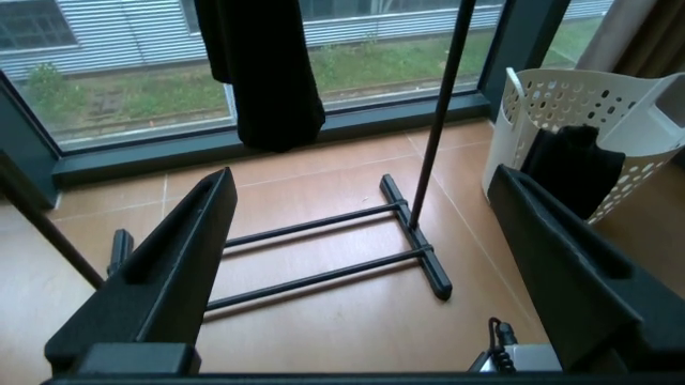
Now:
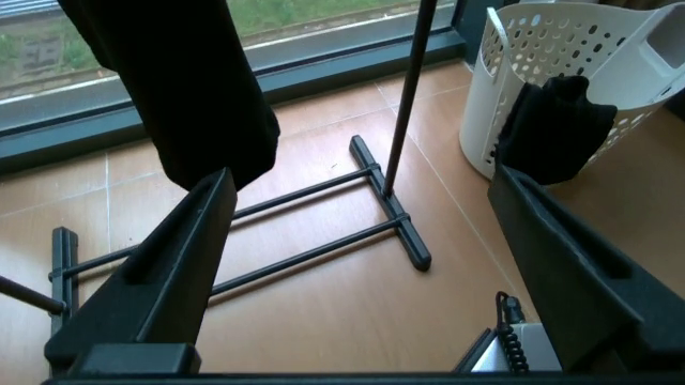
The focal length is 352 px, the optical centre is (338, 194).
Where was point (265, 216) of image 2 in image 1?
[299, 238]
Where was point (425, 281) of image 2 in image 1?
[445, 310]
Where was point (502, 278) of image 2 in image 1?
[521, 313]
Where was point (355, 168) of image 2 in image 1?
[384, 202]
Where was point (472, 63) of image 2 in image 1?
[495, 119]
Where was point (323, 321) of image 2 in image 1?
[345, 336]
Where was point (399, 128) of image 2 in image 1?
[427, 162]
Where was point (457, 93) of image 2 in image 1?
[481, 146]
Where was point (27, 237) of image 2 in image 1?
[91, 237]
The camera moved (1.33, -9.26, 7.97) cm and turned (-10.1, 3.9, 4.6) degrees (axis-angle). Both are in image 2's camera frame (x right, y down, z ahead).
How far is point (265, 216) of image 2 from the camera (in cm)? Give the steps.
Same point in image 1: (299, 238)
Lens distortion: small
Without the rotation = (299, 238) rotated by (10.1, -3.9, -4.6) degrees = (276, 180)
Parallax in y = 180 − 216 = -36 px
Pixels from centre = 180 − 194 = -14 px
Depth = (focal length × move down − pixels from centre × move ahead) ÷ parallax = (352 × (-9.26) − (-14) × 7.97) ÷ (-36) = (-3259.52 − (-111.58)) ÷ (-36) = -3147.94 ÷ (-36) = 87.4 cm
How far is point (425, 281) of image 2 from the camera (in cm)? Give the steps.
Same point in image 1: (445, 310)
Lens distortion: small
Without the rotation = (445, 310) rotated by (10.1, -3.9, -4.6) degrees = (422, 236)
Parallax in y = 236 − 281 = -45 px
Pixels from centre = 236 − 194 = 42 px
Depth = (focal length × move down − pixels from centre × move ahead) ÷ parallax = (352 × (-9.26) − 42 × 7.97) ÷ (-45) = (-3259.52 − 334.74) ÷ (-45) = -3594.26 ÷ (-45) = 79.9 cm
